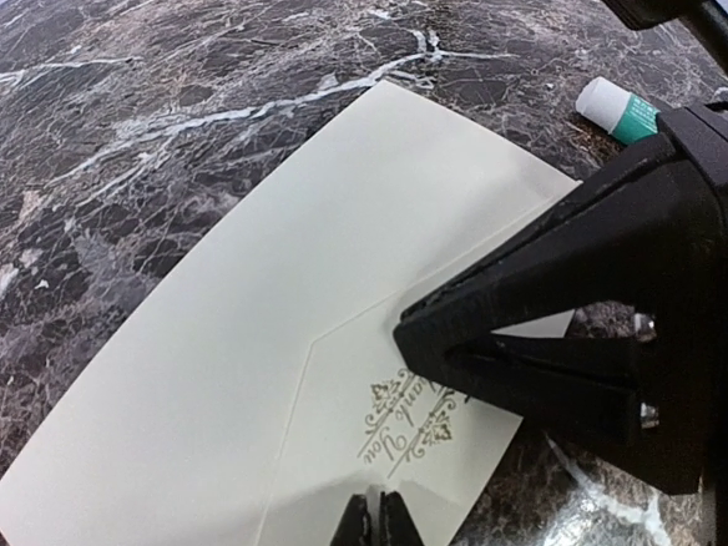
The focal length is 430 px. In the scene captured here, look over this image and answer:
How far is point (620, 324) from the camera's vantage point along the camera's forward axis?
4.84 inches

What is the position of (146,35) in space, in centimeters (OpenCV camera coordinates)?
(-12.4, -13.6, 19.7)

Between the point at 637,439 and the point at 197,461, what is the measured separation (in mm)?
103

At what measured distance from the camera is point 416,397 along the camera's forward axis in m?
0.110

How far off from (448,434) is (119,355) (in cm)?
9.6

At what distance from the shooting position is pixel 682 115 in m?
0.074

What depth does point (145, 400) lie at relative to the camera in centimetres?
10.4

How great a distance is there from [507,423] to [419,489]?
30 mm

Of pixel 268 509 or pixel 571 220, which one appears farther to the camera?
pixel 268 509

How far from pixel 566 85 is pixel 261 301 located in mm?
182

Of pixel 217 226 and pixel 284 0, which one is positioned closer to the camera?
pixel 217 226

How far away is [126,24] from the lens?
0.205m

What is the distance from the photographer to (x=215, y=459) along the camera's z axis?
3.86 inches

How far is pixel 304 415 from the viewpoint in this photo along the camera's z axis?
105 mm

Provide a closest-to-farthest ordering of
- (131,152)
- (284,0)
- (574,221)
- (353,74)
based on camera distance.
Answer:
(574,221)
(131,152)
(353,74)
(284,0)

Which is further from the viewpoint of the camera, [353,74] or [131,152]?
[353,74]

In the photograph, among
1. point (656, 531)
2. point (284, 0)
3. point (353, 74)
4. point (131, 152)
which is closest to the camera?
point (656, 531)

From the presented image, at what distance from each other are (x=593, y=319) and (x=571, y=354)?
0.121ft

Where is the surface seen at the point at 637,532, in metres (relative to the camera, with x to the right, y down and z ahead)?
(0.081, 0.076, 0.092)

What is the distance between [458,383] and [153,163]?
13.3cm

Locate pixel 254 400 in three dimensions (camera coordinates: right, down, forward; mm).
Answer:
(-29, 33, 106)

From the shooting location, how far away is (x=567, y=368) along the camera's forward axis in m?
0.091

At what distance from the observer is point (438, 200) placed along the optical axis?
0.143m
